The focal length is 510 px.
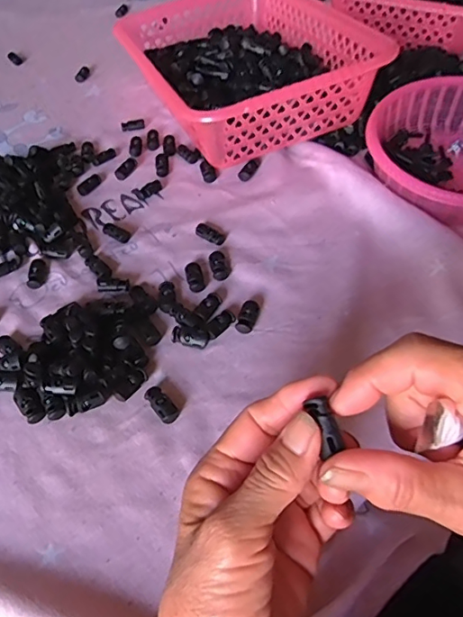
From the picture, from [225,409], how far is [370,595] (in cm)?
14.0

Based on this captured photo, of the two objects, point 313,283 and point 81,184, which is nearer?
point 313,283

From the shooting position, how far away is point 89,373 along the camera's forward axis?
347 mm

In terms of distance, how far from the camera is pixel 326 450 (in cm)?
22.5

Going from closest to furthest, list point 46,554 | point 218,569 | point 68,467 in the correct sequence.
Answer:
point 218,569
point 46,554
point 68,467

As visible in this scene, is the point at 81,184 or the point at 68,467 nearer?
the point at 68,467

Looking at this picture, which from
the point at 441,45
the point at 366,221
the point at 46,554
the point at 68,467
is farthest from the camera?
the point at 441,45

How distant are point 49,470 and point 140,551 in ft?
0.262

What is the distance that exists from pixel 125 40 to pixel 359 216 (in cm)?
33.5

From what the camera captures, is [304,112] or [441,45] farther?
[441,45]

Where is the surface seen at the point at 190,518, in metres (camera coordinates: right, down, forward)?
(-0.020, 0.097, 0.232)

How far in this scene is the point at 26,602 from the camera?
0.256 meters

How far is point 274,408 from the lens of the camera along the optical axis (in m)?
0.247

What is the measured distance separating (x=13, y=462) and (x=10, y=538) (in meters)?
0.049

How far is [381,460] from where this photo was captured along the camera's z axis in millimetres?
213

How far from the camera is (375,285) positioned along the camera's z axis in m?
0.438

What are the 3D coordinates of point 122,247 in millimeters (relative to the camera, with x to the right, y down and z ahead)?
(-101, -55, 454)

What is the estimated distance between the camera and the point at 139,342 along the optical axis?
0.383m

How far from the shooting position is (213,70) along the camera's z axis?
21.29 inches

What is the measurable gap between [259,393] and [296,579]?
0.140m

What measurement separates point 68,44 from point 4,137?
243 mm

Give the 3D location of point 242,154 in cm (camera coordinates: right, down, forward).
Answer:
(0.8, -15.1, 51.3)

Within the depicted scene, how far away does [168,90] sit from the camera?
1.614 feet
